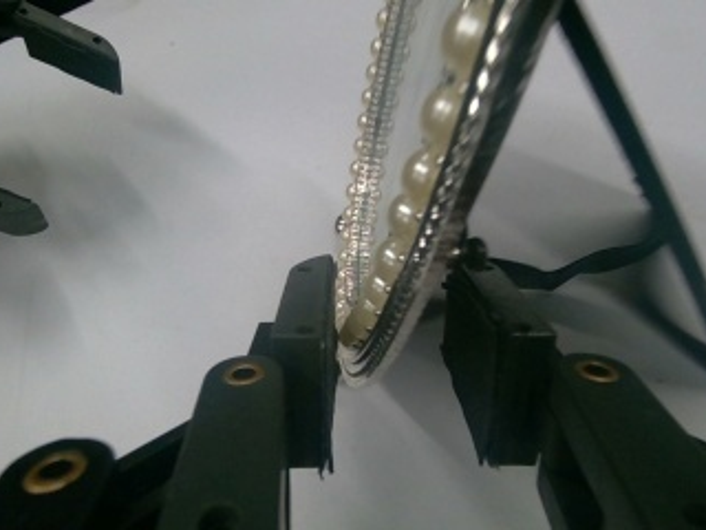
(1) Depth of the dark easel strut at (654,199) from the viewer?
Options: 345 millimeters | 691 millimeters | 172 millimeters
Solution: 172 millimeters
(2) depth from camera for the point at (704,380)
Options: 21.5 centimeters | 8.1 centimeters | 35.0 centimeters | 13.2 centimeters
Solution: 13.2 centimeters
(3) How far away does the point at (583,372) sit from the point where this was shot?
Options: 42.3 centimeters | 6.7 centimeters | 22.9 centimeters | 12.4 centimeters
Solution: 6.7 centimeters
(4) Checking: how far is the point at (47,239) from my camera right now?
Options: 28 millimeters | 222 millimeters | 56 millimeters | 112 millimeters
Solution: 222 millimeters
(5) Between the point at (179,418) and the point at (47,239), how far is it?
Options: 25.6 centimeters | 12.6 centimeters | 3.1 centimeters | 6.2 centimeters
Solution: 12.6 centimeters
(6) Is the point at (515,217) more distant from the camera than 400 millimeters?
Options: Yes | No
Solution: No
